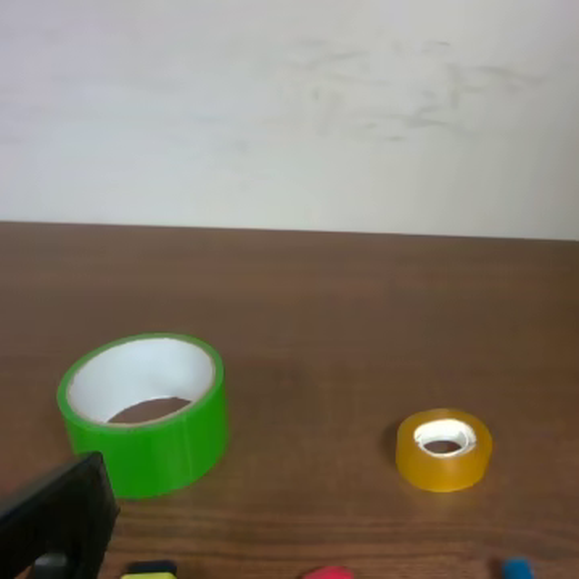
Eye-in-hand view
Query: In the camera image, the yellow tape roll near (443, 451) is present on which side of the green tape roll near (150, 367): left or right?
A. right
B. left
Result: A. right
Query: Pulling the green tape roll near (150, 367) toward the side edge of the photo it's farthest from: left or right?
A. right
B. left
Result: A. right
